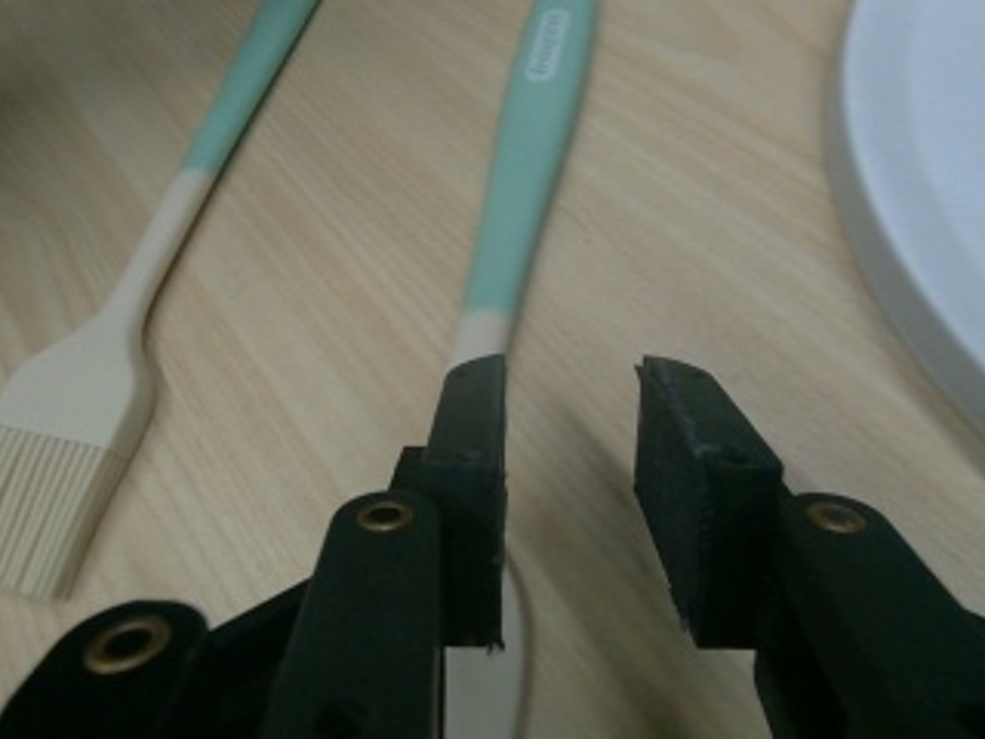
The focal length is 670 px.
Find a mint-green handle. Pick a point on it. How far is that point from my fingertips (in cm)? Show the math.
Where the fingertips would meet: at (568, 407), depth ~ 11.2 cm
Mint-green handle: at (552, 66), depth ~ 15.3 cm
Ahead = object depth - fingertip depth = 15.3 - 11.2 = 4.1 cm
Right of the fingertips ~ 0.0 cm
Down from the fingertips ~ -7.6 cm
Straight-line distance = sqrt(ahead**2 + right**2 + down**2) = sqrt(4.1**2 + 0.0**2 + (-7.6)**2) = 8.6 cm
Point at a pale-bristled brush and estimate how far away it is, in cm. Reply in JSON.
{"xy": [56, 441], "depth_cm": 13.3}
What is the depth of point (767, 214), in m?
0.139
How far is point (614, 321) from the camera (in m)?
0.134
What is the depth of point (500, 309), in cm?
13.2
